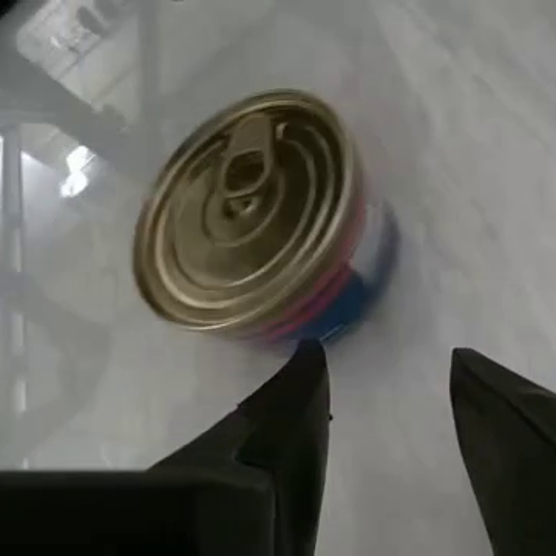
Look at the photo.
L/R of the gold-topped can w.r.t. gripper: Left
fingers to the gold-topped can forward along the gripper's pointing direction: 2 in
